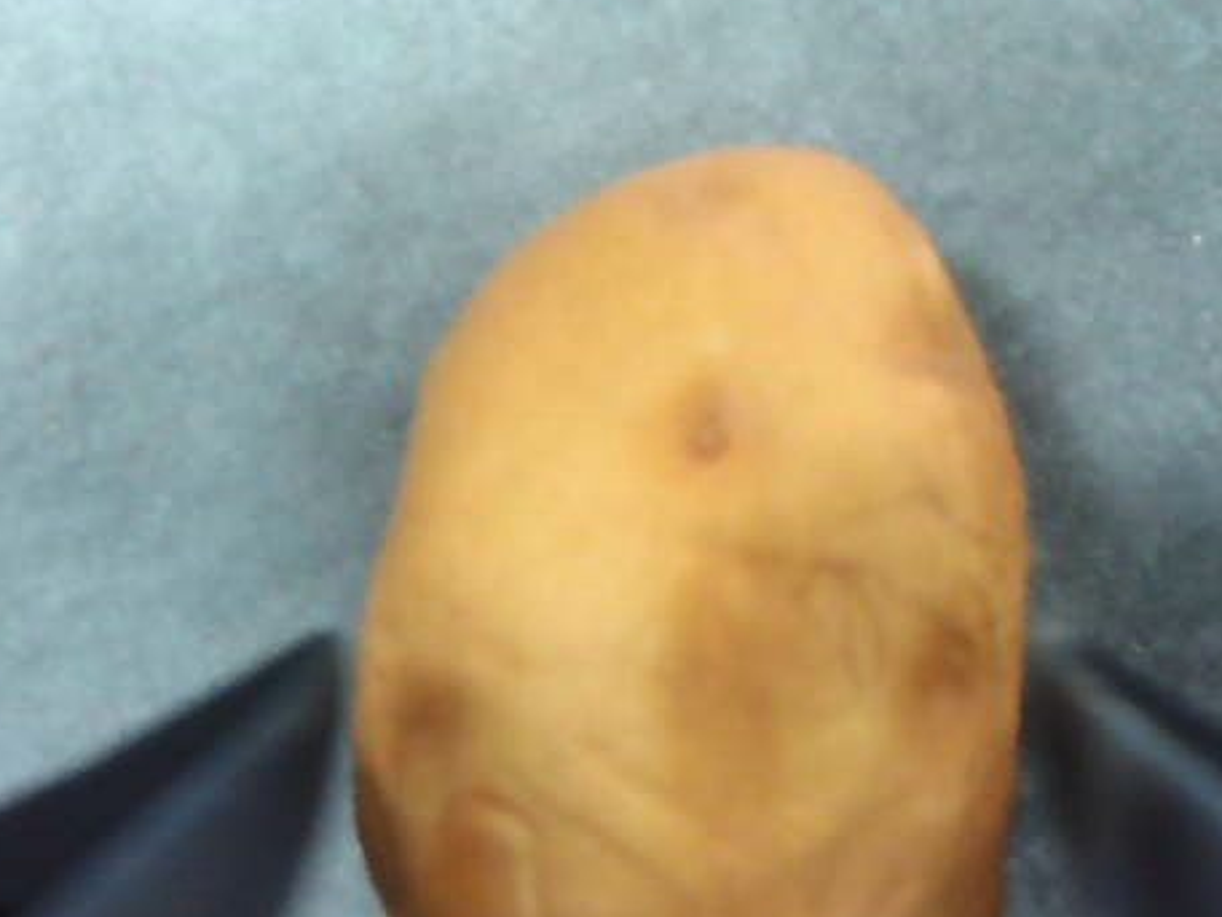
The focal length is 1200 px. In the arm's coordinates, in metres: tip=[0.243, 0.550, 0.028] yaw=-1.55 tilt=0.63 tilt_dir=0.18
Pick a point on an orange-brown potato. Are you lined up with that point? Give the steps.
Orange-brown potato: pixel (687, 588)
Going straight down, the gripper lands at: (706, 658)
Error right in the picture ≈ 0.003 m
Error up in the picture ≈ 0.002 m
Picture right, in the arm's axes = (cos(yaw), sin(yaw)) = (cos(-1.55), sin(-1.55)) = (0.021, -1.000)
Picture up, in the arm's axes = (-sin(yaw), cos(yaw)) = (1.000, 0.021)
Move = error right × picture right + error up × picture up = 0.003 × (0.021, -1.000) + 0.002 × (1.000, 0.021) = (0.002, -0.003) m
Target = tip + move = (0.243, 0.550) + (0.002, -0.003) = (0.245, 0.547) m
Distance to move = √(0.002² + (-0.003)²) = 0.004 m
Lined up (within 0.02 m)? 0.004 < 0.02, so yes
